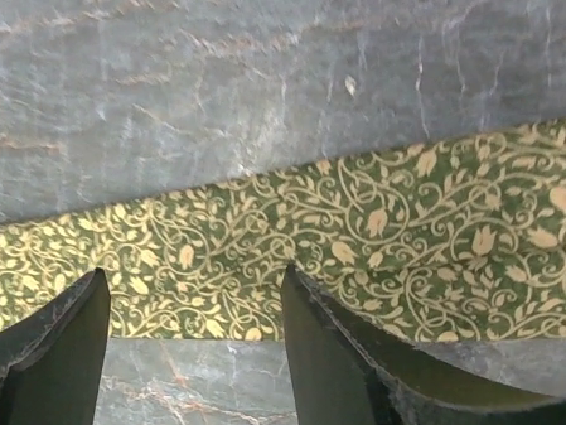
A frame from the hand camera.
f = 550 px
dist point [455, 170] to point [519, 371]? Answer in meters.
0.062
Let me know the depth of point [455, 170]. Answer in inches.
6.1
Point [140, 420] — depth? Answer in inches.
8.1
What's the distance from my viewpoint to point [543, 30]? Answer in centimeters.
15.9
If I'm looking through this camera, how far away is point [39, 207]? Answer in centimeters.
21.1
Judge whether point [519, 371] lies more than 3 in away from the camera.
yes
